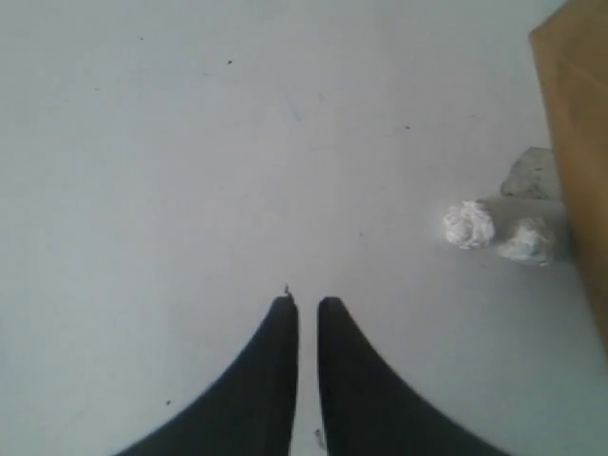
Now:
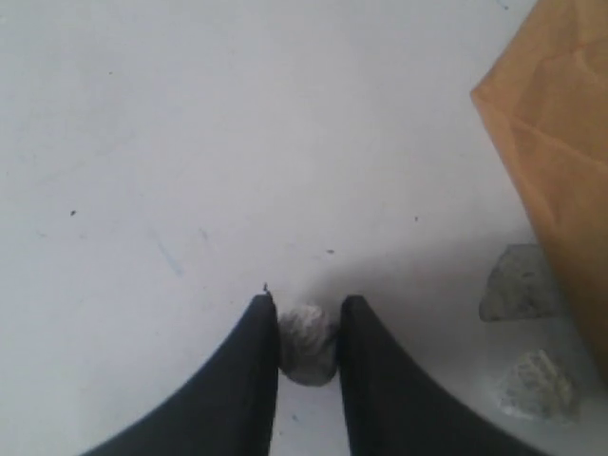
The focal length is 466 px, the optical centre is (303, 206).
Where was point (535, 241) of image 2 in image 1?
[549, 147]
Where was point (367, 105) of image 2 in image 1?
[452, 26]
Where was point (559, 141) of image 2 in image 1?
[586, 73]
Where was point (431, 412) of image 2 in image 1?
on the gripper
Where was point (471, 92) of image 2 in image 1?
[530, 33]
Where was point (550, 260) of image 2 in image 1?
[558, 159]
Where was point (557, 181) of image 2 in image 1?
[578, 100]
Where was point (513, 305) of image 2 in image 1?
[524, 187]
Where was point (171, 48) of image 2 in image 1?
out of view
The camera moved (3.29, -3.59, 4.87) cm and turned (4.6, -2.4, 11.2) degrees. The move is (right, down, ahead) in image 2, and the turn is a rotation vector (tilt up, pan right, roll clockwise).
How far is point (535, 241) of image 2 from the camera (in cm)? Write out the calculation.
Match in image 1: (549, 147)
Lens distortion: small
Without the rotation = (549, 147) rotated by (-4.6, 2.4, -11.2) degrees = (559, 135)
Parallax in y = 135 - 241 = -106 px
Pixels from centre = 135 - 206 = -71 px
Depth = (focal length * move down - pixels from centre * move ahead) / parallax = (466 * (-3.59) - (-71) * 4.87) / (-106) = (-1672.94 - (-345.77)) / (-106) = -1327.17 / (-106) = 12.5 cm
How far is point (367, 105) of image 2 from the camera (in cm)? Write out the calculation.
Match in image 1: (452, 26)
Lens distortion: small
Without the rotation = (452, 26) rotated by (-4.6, 2.4, -11.2) degrees = (435, 39)
Parallax in x = 435 - 367 = 68 px
Pixels from centre = 435 - 303 = 132 px
Depth = (focal length * move right - pixels from centre * move ahead) / parallax = (466 * 3.29 - 132 * 4.87) / 68 = (1533.14 - 642.84) / 68 = 890.3 / 68 = 13.1 cm
